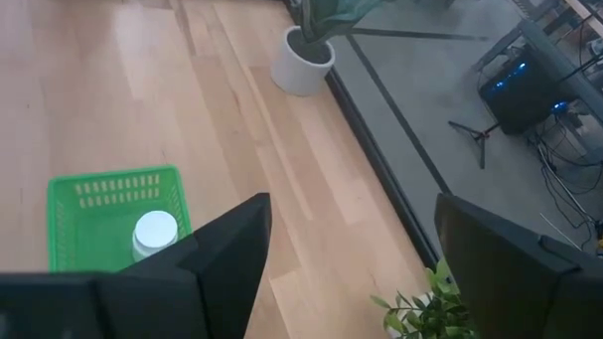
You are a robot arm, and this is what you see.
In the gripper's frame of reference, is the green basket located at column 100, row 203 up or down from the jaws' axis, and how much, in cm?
11.0 cm down

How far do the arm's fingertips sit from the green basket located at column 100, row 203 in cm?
34.3 cm

